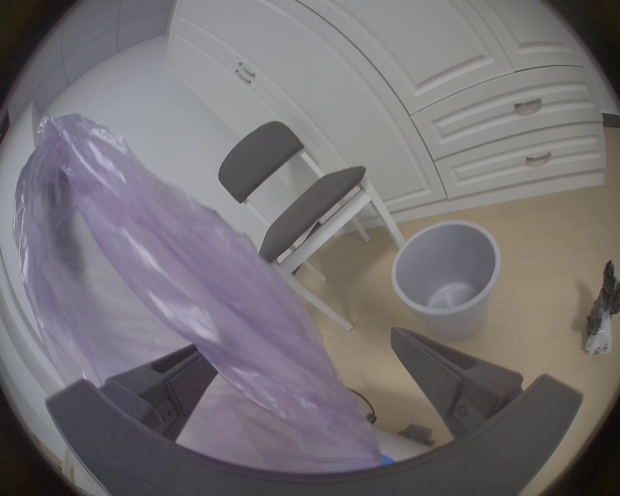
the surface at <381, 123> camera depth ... 19.3 in
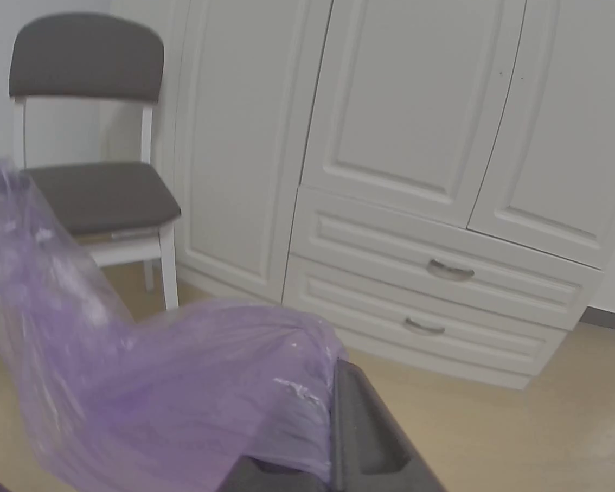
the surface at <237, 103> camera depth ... 24.8 in
